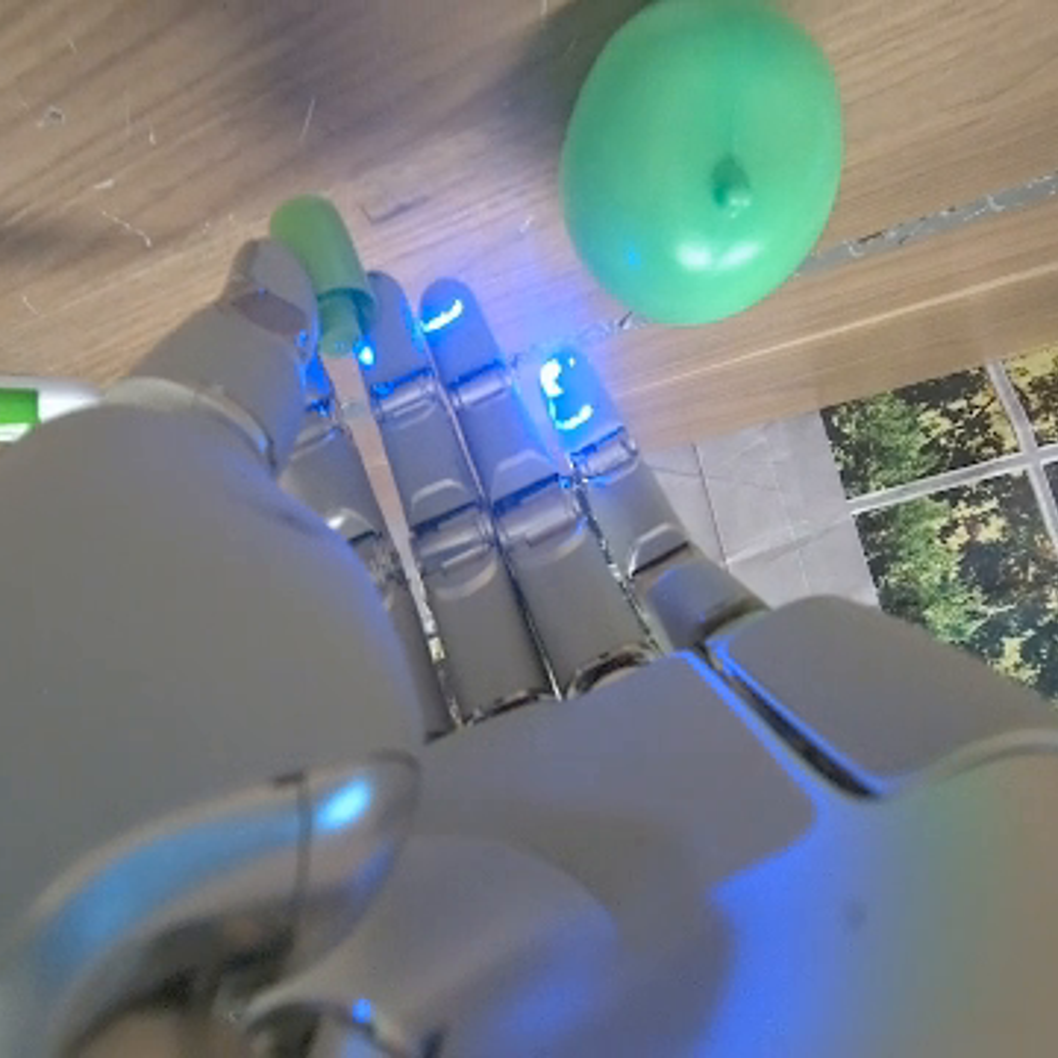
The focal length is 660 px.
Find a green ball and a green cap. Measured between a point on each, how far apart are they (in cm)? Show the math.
Green ball: pixel (703, 160), depth ≈ 14.9 cm
Green cap: pixel (324, 260), depth ≈ 12.8 cm
Difference across the image ≈ 8.6 cm
Depth difference = 14.9 - 12.8 = 2.1 cm
Total distance = √(difference across the image² + depth difference²) = √(8.6² + 2.1²) = 8.9 cm
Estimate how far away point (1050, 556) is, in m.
0.476
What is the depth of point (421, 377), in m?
0.132
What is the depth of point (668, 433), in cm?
52.6
